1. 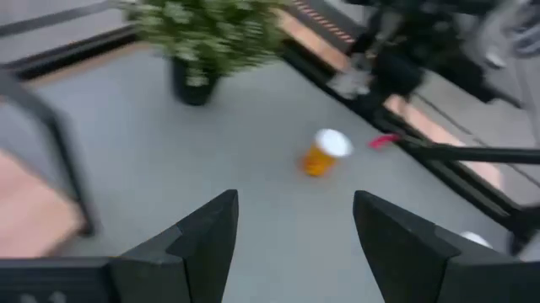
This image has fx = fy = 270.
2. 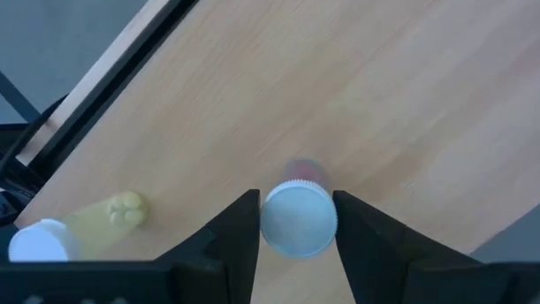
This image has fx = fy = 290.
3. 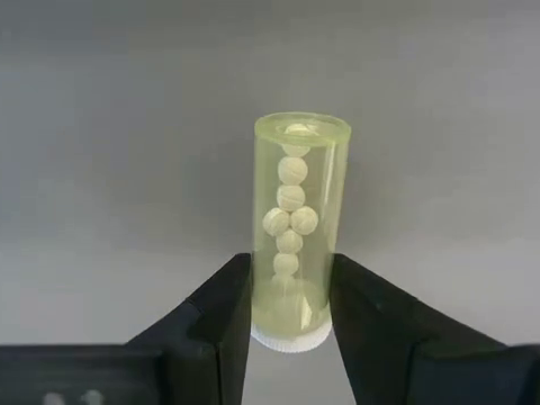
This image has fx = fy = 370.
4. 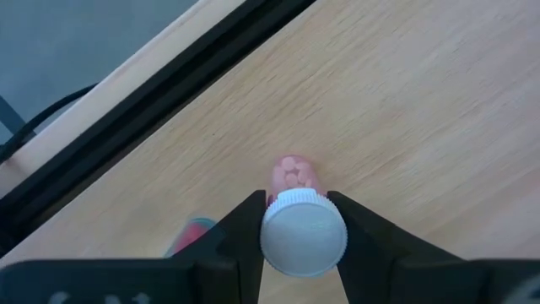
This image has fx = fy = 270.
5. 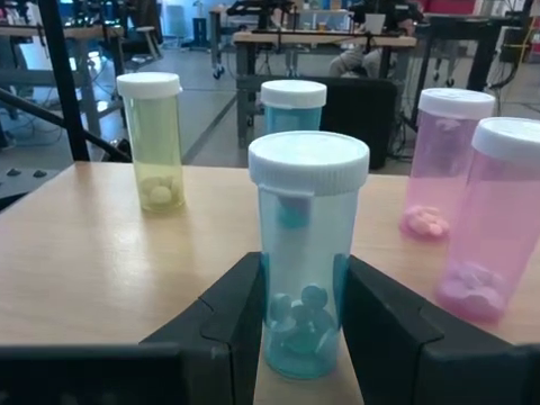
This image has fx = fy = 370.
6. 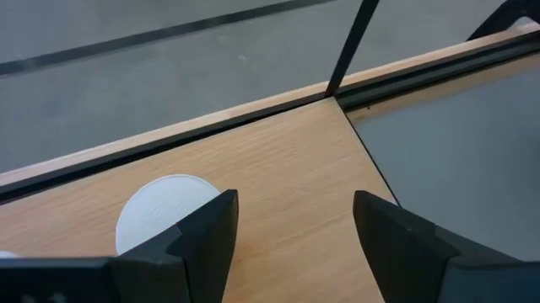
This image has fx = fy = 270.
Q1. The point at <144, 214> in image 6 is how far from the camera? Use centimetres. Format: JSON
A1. {"estimate_cm": 11.8}

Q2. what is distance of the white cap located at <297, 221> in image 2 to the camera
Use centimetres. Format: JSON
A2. {"estimate_cm": 9.7}

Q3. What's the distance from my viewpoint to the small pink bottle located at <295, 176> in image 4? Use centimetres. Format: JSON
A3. {"estimate_cm": 13.7}

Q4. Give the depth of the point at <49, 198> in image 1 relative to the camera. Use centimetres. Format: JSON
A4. {"estimate_cm": 23.2}

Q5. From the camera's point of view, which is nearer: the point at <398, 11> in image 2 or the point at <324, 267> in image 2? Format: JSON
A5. {"estimate": "point at <398, 11> in image 2"}

